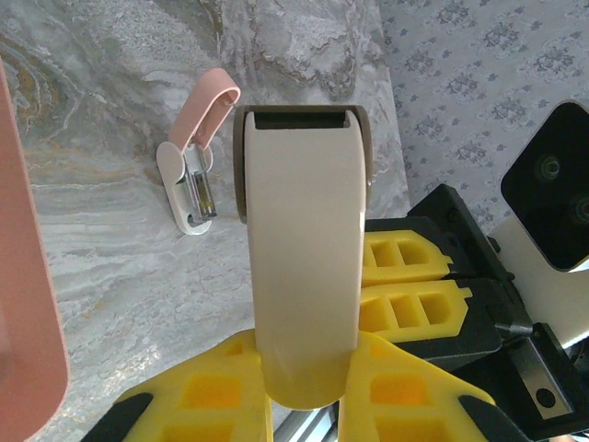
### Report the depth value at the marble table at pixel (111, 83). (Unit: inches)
Maybe 8.6 inches.

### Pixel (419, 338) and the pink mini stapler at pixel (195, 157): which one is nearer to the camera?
Pixel (419, 338) is in front.

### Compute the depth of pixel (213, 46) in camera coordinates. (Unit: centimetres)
Looks like 28.7 centimetres.

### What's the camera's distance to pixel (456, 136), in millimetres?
Estimated at 625 millimetres.

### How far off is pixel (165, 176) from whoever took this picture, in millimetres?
239 millimetres from the camera.

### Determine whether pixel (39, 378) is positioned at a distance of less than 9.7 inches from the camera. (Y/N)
Y.

